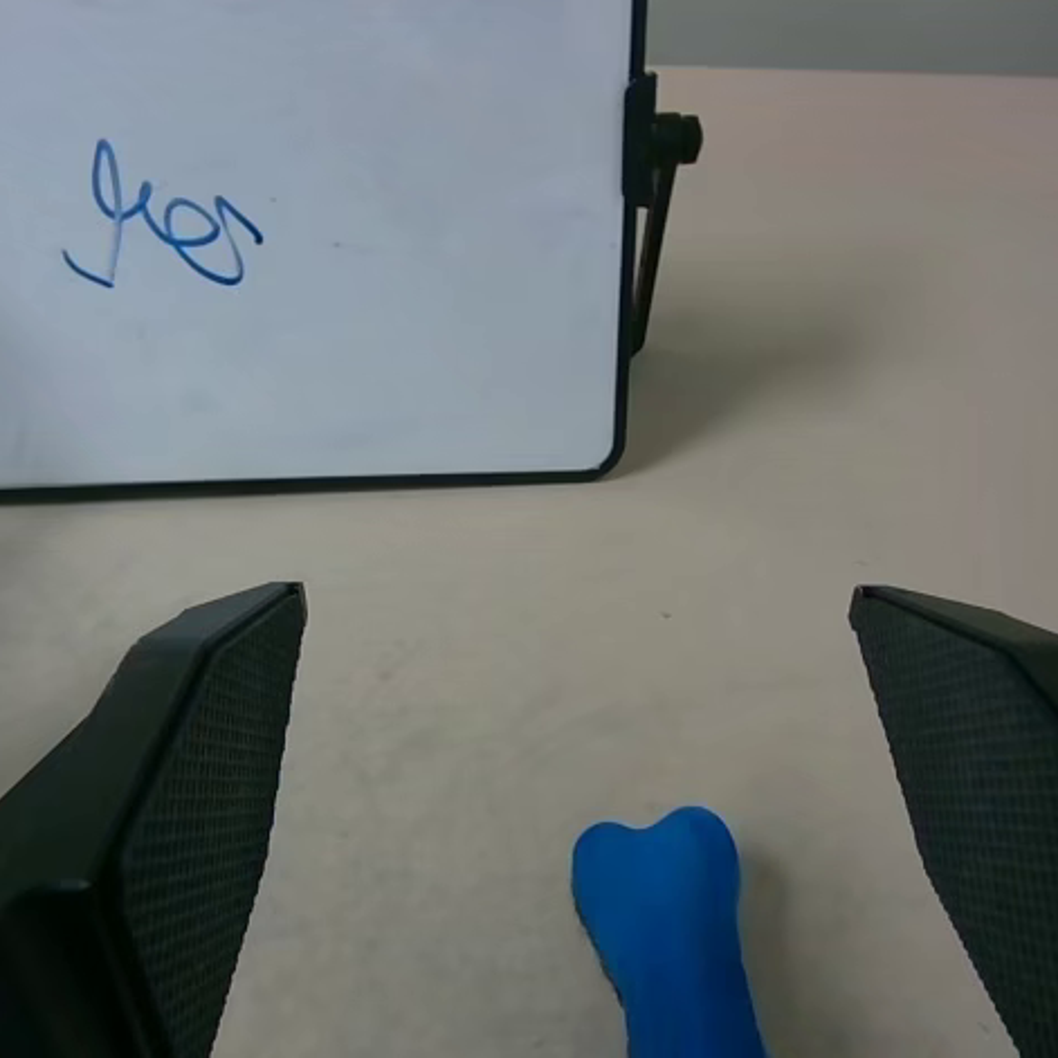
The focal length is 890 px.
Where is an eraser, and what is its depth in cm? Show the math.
Position in the image: (670, 922)
Edge pixels: (596, 951), (740, 929)
Span in pixels = √((740 - 596)² + (951 - 929)²) = 146 px
Real span ≈ 2.8 cm
Depth = focal length × real span / span in pixels = 890 × 2.8 / 146 = 17.1 cm
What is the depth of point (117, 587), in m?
0.263
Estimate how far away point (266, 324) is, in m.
0.266
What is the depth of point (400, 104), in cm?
24.3
